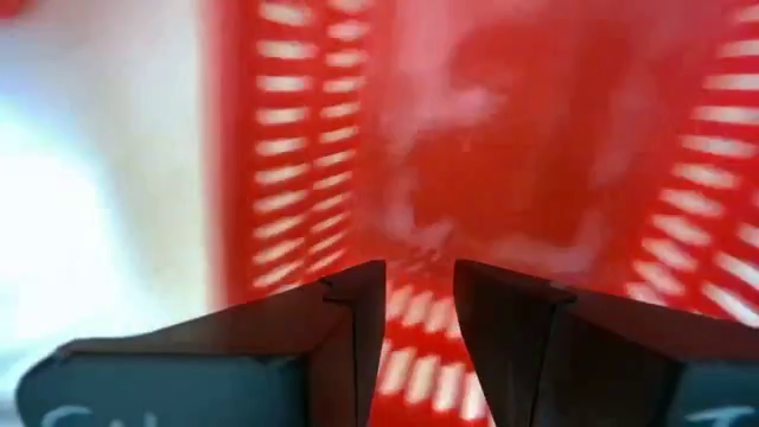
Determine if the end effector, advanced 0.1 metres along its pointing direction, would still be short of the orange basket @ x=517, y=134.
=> No
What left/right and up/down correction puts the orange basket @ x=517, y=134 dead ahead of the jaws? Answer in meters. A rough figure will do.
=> Right: 0.04 metres; up: 0.04 metres
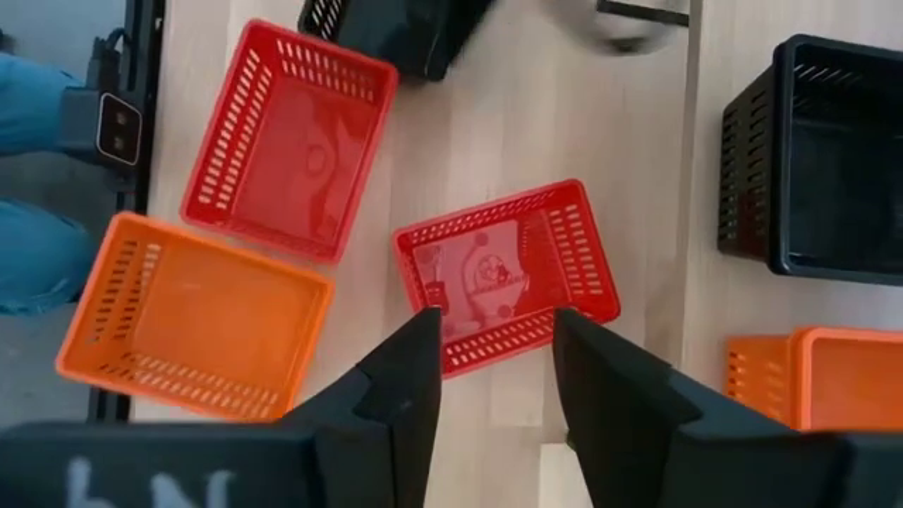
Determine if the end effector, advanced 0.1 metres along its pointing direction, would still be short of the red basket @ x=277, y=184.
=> Yes
